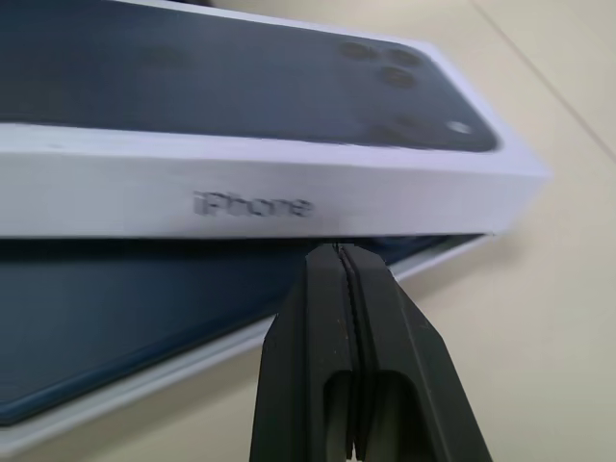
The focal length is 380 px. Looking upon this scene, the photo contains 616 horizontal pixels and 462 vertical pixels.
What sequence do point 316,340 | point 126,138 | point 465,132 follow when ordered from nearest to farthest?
1. point 316,340
2. point 126,138
3. point 465,132

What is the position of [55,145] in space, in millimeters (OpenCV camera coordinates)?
(-55, -19, 83)

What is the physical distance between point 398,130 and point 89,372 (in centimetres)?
10.3

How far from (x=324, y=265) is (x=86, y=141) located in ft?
0.198

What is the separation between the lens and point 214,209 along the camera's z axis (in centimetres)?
9.7

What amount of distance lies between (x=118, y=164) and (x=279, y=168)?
1.46 inches

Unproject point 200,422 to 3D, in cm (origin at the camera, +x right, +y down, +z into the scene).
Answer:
(-2.9, 5.3, 10.5)

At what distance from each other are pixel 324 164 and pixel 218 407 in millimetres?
74

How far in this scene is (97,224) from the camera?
3.75 inches

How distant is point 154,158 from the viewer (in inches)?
3.40

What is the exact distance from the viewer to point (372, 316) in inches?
2.59

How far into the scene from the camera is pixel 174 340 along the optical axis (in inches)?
3.66

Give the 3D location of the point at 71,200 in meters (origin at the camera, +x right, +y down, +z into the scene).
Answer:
(-0.055, -0.007, 0.090)

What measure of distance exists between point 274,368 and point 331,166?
5.3cm

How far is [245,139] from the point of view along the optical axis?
95mm

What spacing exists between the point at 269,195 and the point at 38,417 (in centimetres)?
7.3

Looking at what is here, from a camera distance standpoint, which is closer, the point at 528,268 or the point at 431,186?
the point at 431,186

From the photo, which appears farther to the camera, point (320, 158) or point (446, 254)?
point (446, 254)

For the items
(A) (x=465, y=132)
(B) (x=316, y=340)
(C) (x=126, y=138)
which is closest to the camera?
(B) (x=316, y=340)

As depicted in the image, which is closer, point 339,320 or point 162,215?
point 339,320

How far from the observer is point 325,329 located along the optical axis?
0.063m

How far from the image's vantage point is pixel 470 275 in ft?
0.474

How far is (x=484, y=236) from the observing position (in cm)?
14.3
